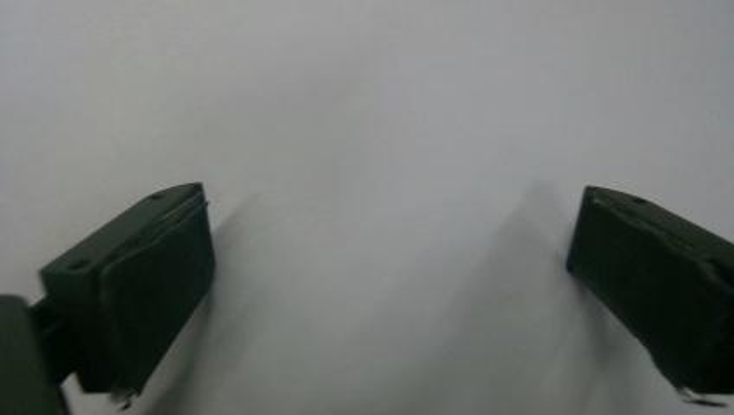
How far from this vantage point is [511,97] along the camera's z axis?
13.3 cm

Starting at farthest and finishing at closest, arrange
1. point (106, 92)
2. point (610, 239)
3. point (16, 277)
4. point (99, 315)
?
point (106, 92) → point (16, 277) → point (610, 239) → point (99, 315)

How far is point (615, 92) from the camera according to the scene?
5.31 inches

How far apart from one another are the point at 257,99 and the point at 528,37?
106 mm

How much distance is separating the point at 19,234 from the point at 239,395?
7.9cm

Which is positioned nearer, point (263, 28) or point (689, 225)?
point (689, 225)

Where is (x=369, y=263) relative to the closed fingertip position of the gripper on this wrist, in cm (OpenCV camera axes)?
(-0.4, 2.0, -0.1)

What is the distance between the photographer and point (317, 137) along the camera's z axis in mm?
123

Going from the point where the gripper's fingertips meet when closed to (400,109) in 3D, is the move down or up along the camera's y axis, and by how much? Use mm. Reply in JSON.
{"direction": "up", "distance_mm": 29}

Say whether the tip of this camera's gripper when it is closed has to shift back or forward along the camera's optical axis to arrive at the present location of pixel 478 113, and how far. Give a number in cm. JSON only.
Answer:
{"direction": "forward", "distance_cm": 2.2}

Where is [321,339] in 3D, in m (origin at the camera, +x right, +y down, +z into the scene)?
(-0.012, 0.034, 0.098)

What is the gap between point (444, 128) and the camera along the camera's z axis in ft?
0.414

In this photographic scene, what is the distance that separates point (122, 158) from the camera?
118 millimetres

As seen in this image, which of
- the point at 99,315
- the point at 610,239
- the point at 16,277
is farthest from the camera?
the point at 16,277

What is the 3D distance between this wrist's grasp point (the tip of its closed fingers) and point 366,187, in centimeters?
1.0

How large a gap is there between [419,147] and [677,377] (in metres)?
0.084

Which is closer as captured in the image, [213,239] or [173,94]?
[213,239]

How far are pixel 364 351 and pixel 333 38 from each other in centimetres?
11.0

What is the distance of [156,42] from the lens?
0.450 feet

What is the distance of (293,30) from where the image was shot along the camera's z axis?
142mm

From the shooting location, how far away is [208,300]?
0.090 m

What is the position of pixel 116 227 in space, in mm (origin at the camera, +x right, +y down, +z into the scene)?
(-47, 4, 71)

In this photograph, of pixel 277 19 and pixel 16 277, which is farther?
pixel 277 19

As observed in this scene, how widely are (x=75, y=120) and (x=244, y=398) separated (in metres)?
0.105

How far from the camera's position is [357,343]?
98 mm

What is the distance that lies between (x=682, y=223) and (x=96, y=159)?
0.154 metres

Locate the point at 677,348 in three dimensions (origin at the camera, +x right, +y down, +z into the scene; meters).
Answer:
(0.055, 0.025, 0.066)
